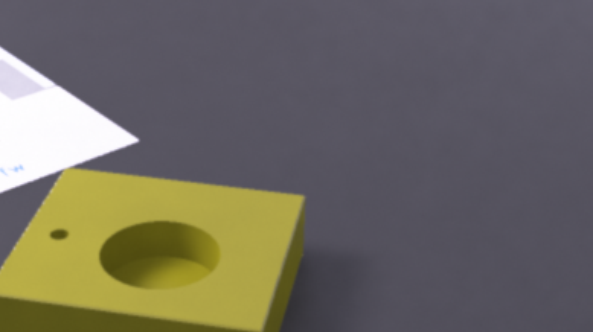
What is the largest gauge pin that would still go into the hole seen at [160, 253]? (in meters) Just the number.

0.03

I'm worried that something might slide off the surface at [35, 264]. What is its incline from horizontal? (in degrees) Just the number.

0

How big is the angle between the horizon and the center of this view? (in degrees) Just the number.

30

